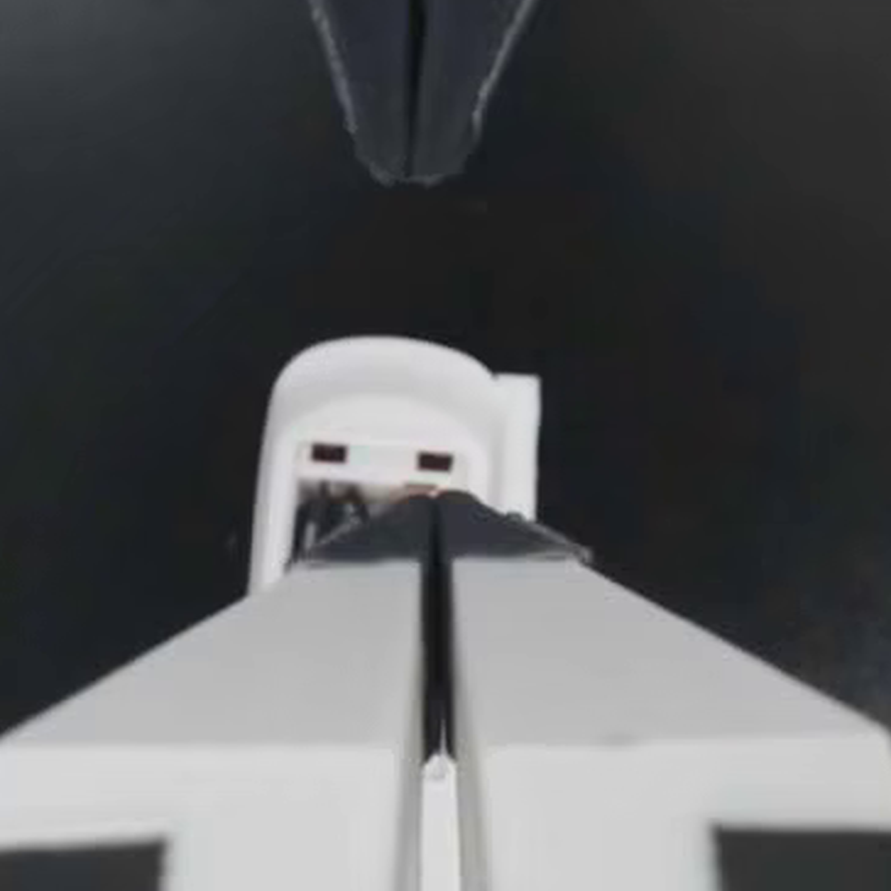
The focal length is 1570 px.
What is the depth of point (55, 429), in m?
0.319
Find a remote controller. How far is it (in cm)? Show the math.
Location: (387, 402)
Edges: (260, 460), (537, 472)
Span in the image = √((537 − 260)² + (472 − 460)²) = 277 px
Real span ≈ 5.7 cm
Depth = focal length × real span / span in the image = 1570 × 5.7 / 277 = 32.3 cm
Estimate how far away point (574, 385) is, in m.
0.326
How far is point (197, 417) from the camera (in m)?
0.321
